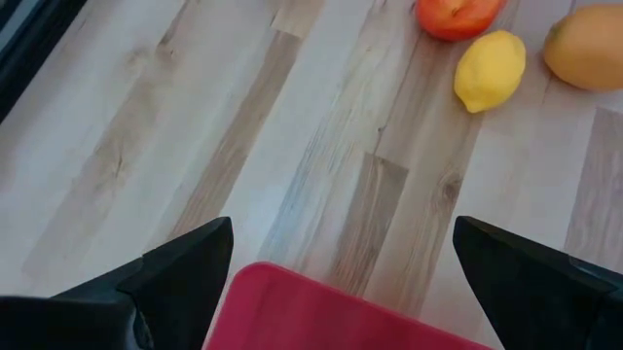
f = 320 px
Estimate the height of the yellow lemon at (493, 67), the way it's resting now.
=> 43 mm
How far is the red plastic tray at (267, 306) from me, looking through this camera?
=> 244 mm
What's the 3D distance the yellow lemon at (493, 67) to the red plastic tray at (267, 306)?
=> 254 mm
